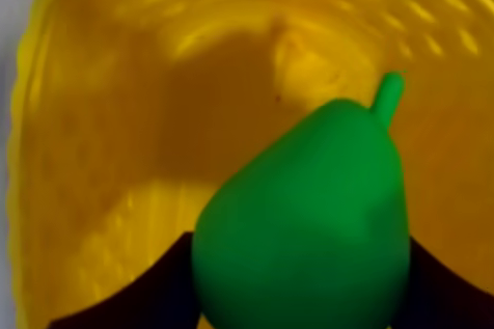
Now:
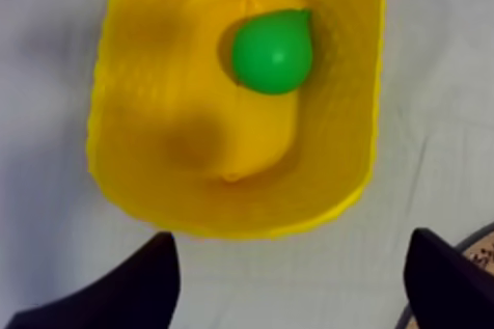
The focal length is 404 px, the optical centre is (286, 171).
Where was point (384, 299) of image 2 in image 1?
out of view
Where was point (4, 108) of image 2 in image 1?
out of view
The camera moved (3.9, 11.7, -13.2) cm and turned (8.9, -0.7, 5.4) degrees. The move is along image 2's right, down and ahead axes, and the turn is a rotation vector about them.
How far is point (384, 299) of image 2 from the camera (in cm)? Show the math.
In image 1: out of view, so can't triangulate
Depth by eye: about 38.7 cm
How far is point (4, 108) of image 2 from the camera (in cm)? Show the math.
In image 1: out of view, so can't triangulate
Depth by eye: about 33.9 cm
